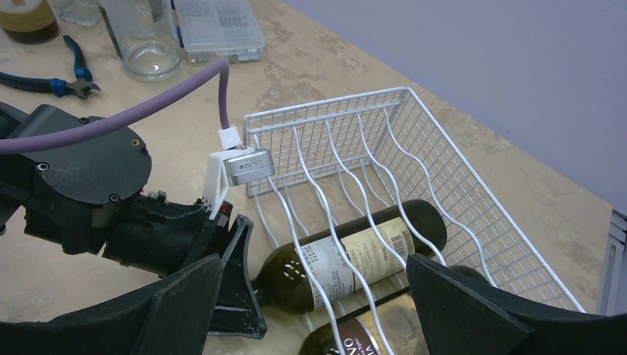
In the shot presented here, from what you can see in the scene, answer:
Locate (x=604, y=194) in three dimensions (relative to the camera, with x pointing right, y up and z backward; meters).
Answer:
(0.498, -0.022, -0.553)

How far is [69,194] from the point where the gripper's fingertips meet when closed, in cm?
14.2

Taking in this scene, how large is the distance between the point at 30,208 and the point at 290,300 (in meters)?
0.211

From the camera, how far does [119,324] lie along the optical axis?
6.9 cm

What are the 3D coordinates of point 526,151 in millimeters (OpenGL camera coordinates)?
(385, 56, -590)

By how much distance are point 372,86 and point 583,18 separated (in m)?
0.319

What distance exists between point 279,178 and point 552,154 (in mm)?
493

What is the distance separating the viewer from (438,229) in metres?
0.371

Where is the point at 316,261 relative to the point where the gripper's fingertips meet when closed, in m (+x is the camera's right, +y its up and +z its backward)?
(0.000, -0.042, -0.166)

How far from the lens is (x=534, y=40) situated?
490 millimetres

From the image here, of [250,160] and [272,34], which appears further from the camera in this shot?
[272,34]

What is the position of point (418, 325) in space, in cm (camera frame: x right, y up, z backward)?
(9.1, -13.2, -29.3)

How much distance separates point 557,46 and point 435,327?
54.6 centimetres

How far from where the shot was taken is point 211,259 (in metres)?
0.132

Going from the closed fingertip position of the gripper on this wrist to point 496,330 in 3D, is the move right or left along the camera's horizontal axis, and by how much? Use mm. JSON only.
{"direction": "right", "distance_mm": 44}

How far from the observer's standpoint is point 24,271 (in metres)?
0.334

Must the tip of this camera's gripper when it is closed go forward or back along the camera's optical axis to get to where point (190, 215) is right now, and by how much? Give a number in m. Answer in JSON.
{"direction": "forward", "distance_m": 0.101}

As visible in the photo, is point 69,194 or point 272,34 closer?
point 69,194

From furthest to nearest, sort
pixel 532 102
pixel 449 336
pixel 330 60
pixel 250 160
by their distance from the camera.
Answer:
pixel 330 60 > pixel 532 102 > pixel 250 160 > pixel 449 336

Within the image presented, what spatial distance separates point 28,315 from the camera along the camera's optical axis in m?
0.315

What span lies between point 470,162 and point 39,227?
22.13 inches

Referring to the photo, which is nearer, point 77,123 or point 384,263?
point 77,123

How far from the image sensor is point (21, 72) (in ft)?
1.566

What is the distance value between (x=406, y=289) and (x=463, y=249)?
0.159 metres

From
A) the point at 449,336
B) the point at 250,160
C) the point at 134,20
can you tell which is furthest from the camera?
the point at 134,20

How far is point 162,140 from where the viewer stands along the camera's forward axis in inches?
17.96

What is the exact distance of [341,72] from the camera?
2.026 feet
